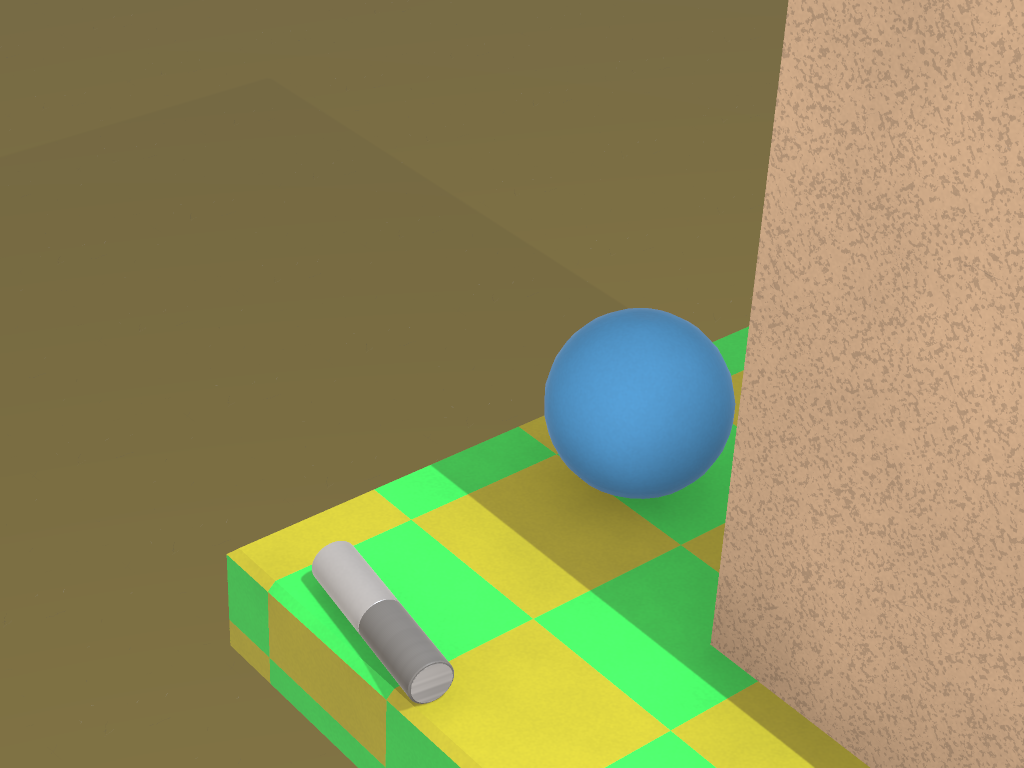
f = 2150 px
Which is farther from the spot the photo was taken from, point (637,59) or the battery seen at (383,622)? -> point (637,59)
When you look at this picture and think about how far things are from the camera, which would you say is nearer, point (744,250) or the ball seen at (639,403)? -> the ball seen at (639,403)
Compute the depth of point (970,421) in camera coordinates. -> 36.6 centimeters
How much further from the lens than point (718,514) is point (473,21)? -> 242.9 centimeters
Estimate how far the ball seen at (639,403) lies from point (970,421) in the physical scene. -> 10.8 centimeters
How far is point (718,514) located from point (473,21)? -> 248.6 centimeters
